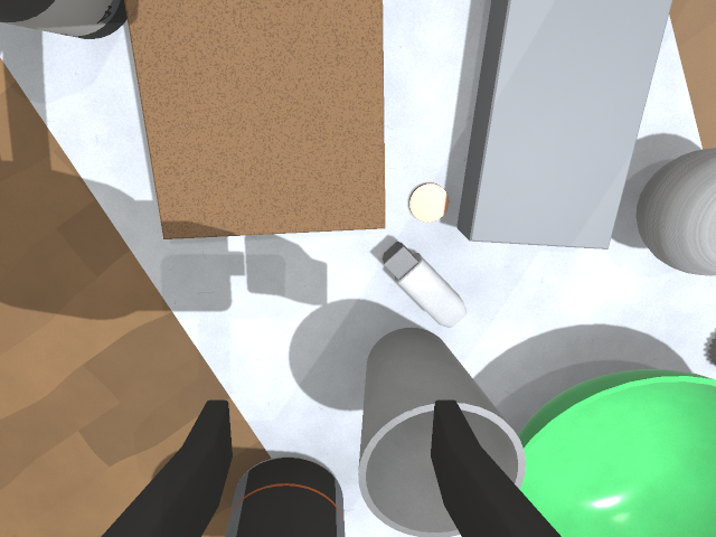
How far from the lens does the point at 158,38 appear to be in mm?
196

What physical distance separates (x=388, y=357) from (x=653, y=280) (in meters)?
0.15

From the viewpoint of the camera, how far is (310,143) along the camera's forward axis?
213mm

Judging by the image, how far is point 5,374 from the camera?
0.893ft

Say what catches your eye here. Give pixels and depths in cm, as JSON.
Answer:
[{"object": "box", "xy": [262, 114], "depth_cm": 20.8}, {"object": "coin", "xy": [429, 203], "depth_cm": 25.2}, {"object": "plug", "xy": [424, 285], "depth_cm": 25.0}, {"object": "bowl", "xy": [657, 459], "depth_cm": 31.1}, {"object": "ball", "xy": [715, 212], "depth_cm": 21.1}, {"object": "cup", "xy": [404, 451], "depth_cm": 25.3}]

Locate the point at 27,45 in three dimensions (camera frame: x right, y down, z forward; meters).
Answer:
(-0.146, -0.099, 0.219)

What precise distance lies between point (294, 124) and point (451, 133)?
78 millimetres

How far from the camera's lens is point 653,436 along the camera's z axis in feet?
1.00

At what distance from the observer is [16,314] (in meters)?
0.26

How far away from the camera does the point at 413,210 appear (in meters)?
0.25

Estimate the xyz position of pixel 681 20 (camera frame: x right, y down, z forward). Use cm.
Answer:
(14.5, -11.1, 23.5)

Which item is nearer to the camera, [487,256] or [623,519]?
[487,256]

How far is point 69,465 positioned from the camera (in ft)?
0.97

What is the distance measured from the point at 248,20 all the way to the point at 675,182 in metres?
0.19

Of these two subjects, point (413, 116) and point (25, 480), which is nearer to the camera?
point (413, 116)

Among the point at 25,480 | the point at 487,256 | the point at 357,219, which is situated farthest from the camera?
the point at 25,480

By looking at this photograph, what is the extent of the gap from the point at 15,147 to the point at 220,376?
152mm

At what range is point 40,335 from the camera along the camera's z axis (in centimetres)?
26.6
